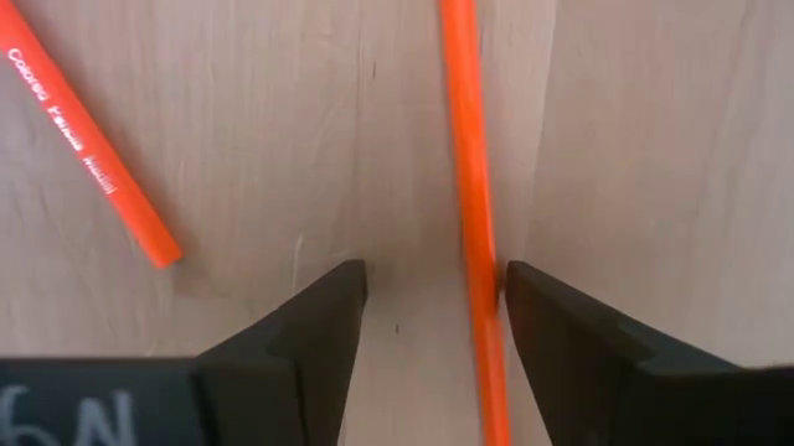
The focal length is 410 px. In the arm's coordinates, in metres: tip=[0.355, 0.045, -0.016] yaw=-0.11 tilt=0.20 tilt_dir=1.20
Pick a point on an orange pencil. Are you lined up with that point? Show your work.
Orange pencil: at (20, 47)
Where the gripper would land: (435, 289)
Offset right in the picture ≈ -0.091 m
Offset up in the picture ≈ 0.057 m
Picture right, in the arm's axes = (cos(yaw), sin(yaw)) = (cos(-0.11), sin(-0.11)) = (0.994, -0.110)
Picture up, in the arm's axes = (-sin(yaw), cos(yaw)) = (0.110, 0.994)
Move = offset right * picture right + offset up * picture up = -0.091 * (0.994, -0.110) + 0.057 * (0.110, 0.994) = (-0.084, 0.067) m
Target = tip + move = (0.355, 0.045) + (-0.084, 0.067) = (0.271, 0.112) m
Distance to move = sqrt((-0.084)^2 + 0.067^2) = 0.107 m
Lined up (within 0.02 m)? 0.107 >= 0.02, so no
